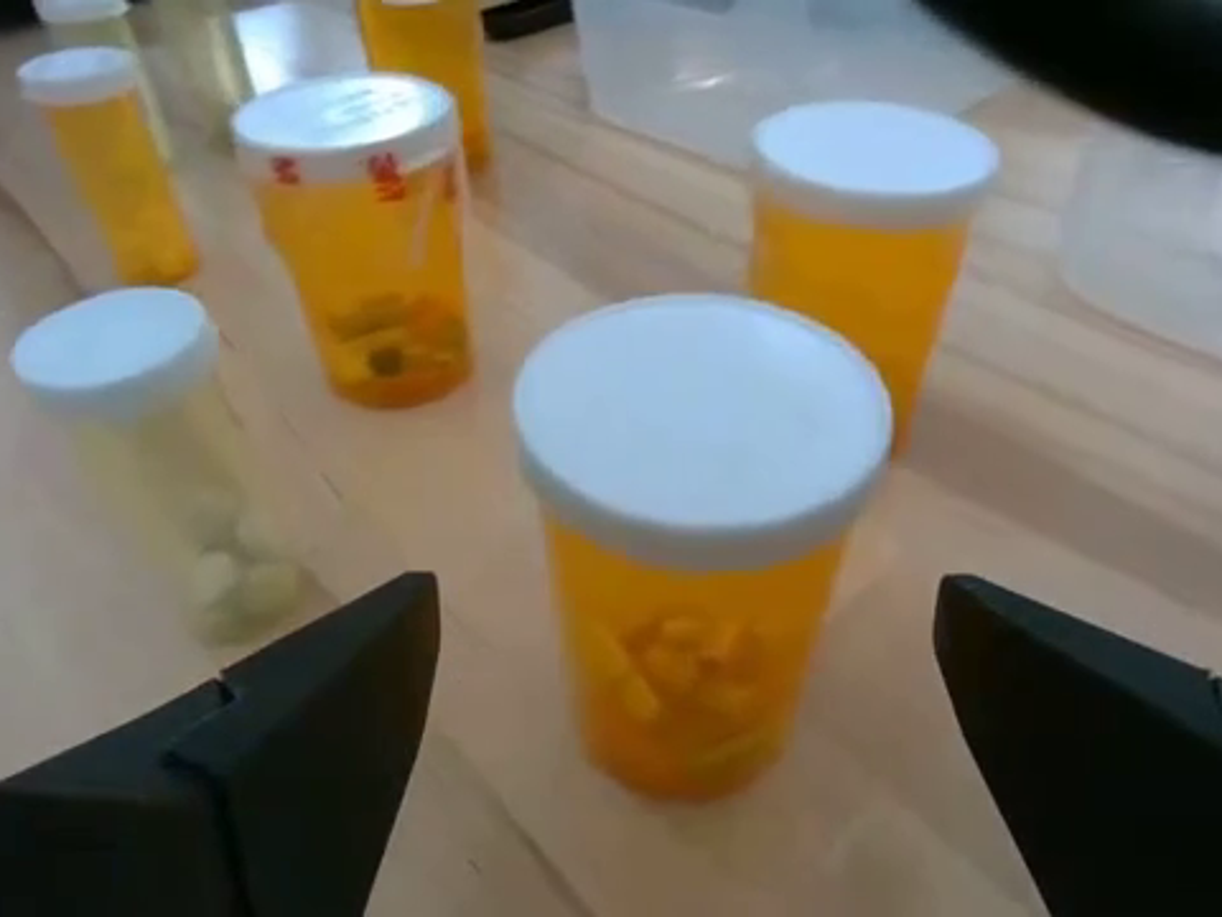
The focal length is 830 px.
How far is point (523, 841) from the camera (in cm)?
12.7
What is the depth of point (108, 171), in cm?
22.7
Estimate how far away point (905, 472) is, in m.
0.184
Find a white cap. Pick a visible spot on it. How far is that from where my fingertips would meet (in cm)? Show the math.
Where the fingertips would meet: at (701, 605), depth ~ 10.9 cm
White cap: at (703, 408), depth ~ 9.6 cm
Ahead = object depth - fingertip depth = 9.6 - 10.9 = -1.3 cm
Right of the fingertips ~ -0.1 cm
Down from the fingertips ~ -2.5 cm
Distance = sqrt(ahead**2 + right**2 + down**2) = sqrt((-1.3)**2 + (-0.1)**2 + (-2.5)**2) = 2.8 cm
